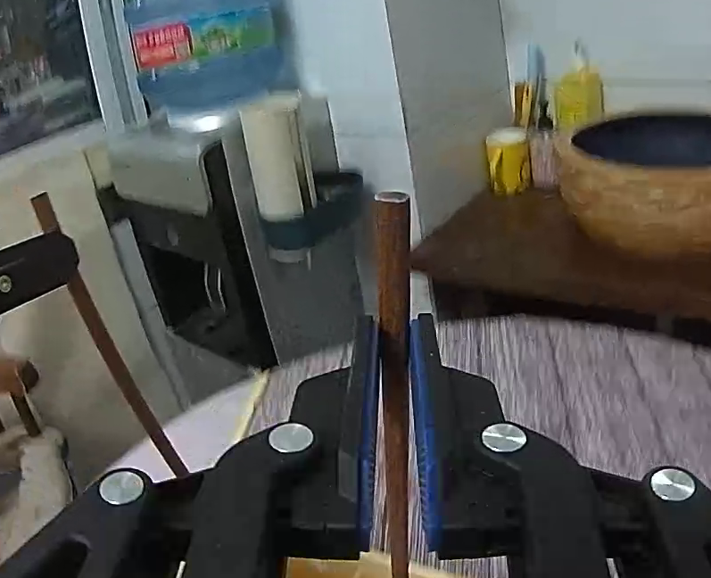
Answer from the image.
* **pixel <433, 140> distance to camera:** 917mm
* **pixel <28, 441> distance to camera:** 754mm
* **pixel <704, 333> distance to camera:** 645mm
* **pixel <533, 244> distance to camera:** 828mm
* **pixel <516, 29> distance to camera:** 1025mm
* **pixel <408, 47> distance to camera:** 821mm
